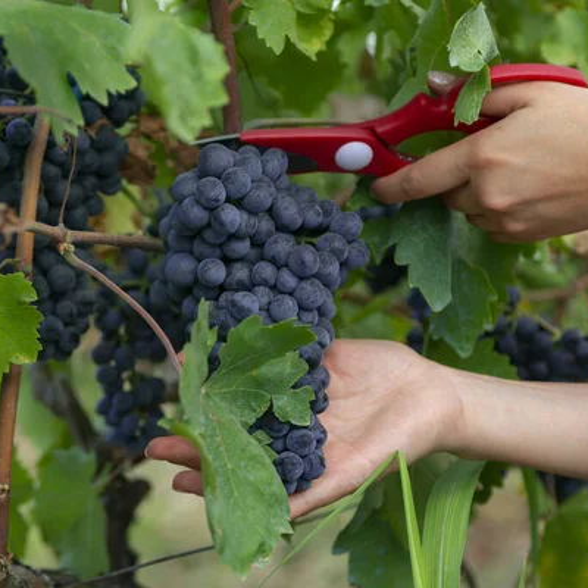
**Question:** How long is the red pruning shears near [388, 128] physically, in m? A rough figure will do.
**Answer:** about 0.17 m

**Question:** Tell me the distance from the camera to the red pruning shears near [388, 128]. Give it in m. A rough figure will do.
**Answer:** about 0.59 m

